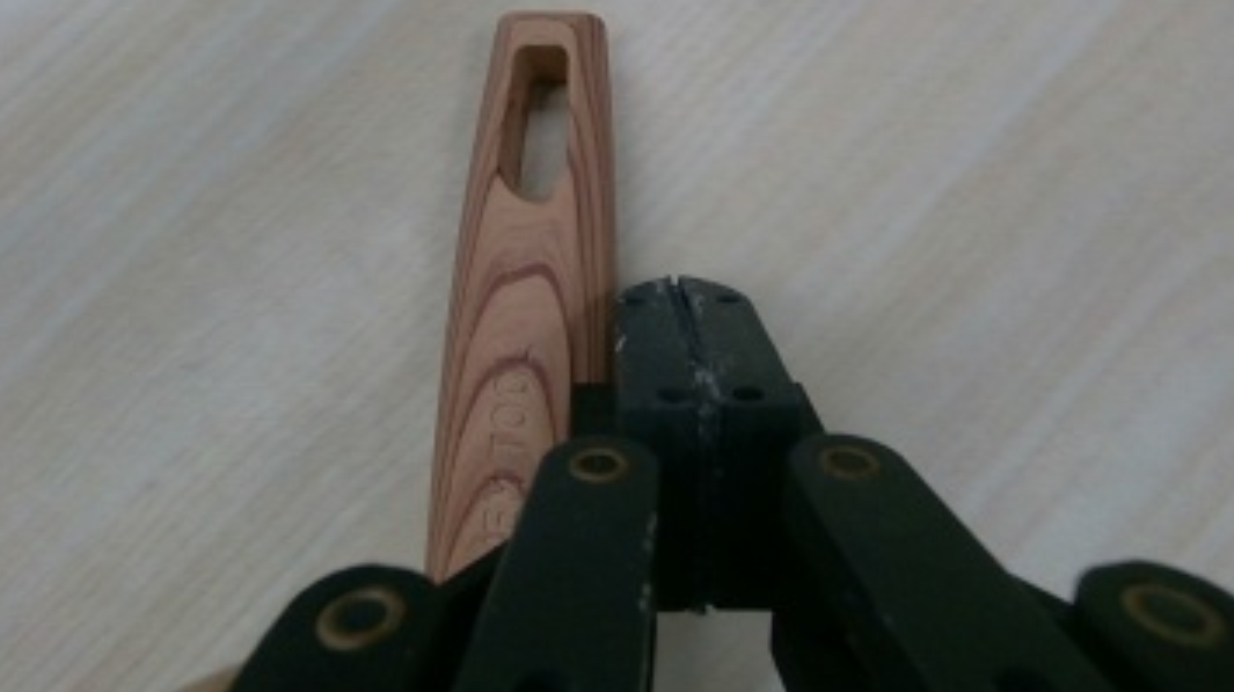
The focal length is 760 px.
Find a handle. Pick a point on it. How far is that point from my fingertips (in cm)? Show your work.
Where the fingertips would meet: at (679, 339), depth ≈ 11.4 cm
Handle: at (537, 248), depth ≈ 9.2 cm
Ahead = object depth − fingertip depth = 9.2 − 11.4 = -2.2 cm
Right of the fingertips ≈ -1.9 cm
Down from the fingertips ≈ -1.2 cm
Total distance = √(ahead² + right² + down²) = √((-2.2)² + (-1.9)² + (-1.2)²) = 3.1 cm
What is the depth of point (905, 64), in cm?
11.9
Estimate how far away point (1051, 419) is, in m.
0.11
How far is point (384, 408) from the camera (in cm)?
11.3
